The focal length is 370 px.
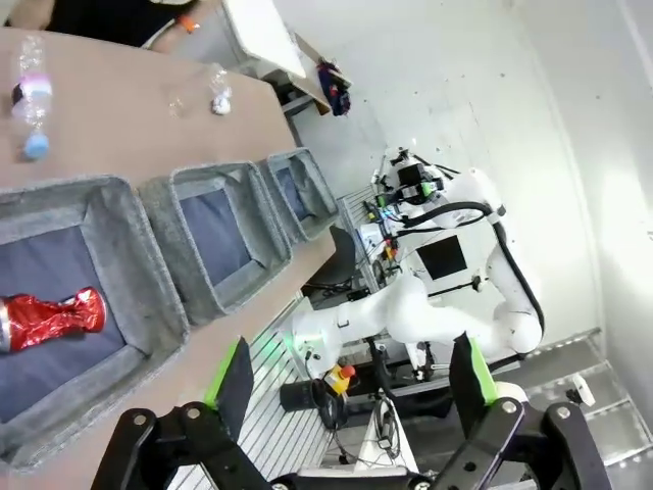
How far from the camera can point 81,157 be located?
409mm

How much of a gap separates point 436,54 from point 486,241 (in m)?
1.877

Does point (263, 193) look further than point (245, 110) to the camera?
No

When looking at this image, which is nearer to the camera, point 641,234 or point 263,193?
point 263,193

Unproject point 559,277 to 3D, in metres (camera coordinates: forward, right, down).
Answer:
(3.324, 2.365, 0.279)

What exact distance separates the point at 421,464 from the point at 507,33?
4.161m

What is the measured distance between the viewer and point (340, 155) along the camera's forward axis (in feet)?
12.197

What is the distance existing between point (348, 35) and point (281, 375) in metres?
3.330

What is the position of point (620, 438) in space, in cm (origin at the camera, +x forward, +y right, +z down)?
(204.1, 235.9, 153.1)

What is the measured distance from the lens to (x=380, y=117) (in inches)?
137.86

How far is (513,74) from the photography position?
297.2cm

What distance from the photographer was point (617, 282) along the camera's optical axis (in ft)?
8.769

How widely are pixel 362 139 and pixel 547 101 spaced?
190.6 centimetres

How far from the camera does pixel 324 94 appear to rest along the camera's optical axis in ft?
8.581

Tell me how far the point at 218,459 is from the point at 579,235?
3975 mm

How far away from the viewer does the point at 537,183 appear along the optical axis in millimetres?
3172

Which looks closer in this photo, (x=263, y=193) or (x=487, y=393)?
(x=487, y=393)

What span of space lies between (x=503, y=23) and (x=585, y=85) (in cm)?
113.9

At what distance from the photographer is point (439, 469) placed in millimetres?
2798

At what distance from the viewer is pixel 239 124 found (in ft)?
2.824

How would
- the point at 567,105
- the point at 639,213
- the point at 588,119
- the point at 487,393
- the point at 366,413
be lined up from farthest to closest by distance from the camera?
the point at 567,105 → the point at 588,119 → the point at 639,213 → the point at 366,413 → the point at 487,393

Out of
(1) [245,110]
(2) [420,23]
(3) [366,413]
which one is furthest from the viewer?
(2) [420,23]

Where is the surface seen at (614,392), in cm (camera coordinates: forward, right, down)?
(250.5, 261.4, 131.0)
